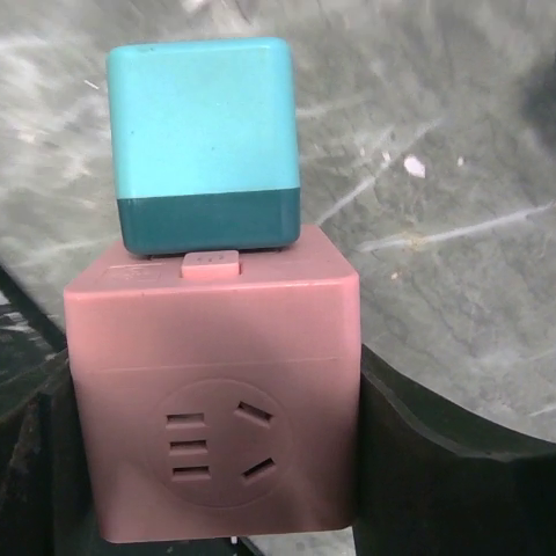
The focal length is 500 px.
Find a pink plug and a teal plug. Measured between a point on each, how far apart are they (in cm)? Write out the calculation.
Pink plug: at (213, 335), depth ~ 9.6 cm
Teal plug: at (204, 133), depth ~ 10.7 cm
Gap in the image plane ~ 4.1 cm
Depth gap = 10.7 - 9.6 = 1.1 cm
Straight-line distance = sqrt(gap in the image plane**2 + depth gap**2) = sqrt(4.1**2 + 1.1**2) = 4.2 cm
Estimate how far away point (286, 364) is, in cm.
9.8
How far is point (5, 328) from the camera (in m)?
0.183
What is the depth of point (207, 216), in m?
0.110
